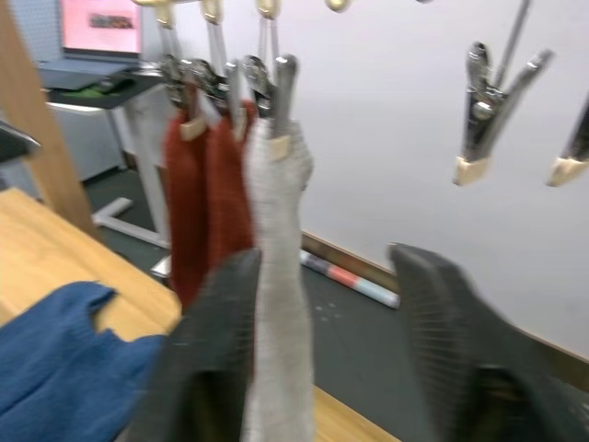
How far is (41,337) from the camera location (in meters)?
0.296

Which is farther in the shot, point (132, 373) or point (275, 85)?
point (132, 373)

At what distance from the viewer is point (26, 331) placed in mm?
301

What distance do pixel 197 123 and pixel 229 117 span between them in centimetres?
2.4

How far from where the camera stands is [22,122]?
0.405 m

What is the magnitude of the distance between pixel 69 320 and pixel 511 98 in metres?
0.351

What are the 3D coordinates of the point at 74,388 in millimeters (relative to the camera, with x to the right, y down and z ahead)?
(-162, 124, 262)

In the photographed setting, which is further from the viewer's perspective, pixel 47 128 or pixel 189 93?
pixel 47 128

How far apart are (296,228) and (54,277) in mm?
308

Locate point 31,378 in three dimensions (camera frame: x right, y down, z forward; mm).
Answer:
(-197, 120, 267)

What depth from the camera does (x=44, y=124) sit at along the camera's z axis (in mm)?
422

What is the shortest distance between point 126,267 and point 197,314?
347 mm

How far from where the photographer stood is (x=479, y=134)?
6.07 inches

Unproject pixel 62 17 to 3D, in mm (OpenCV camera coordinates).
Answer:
(-804, -692, 1229)

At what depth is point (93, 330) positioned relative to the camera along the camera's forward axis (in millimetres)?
304

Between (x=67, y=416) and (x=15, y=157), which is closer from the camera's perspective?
(x=15, y=157)

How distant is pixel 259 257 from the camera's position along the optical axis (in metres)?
0.093

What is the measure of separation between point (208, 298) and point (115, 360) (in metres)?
0.258

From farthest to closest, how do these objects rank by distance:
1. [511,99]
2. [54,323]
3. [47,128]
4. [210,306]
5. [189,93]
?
[47,128] > [54,323] > [189,93] > [511,99] > [210,306]

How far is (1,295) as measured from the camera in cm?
34.5

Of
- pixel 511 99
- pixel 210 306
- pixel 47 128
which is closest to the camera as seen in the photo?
pixel 210 306

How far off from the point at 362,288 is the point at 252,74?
1.193 m

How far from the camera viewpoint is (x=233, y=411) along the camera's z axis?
0.062 metres
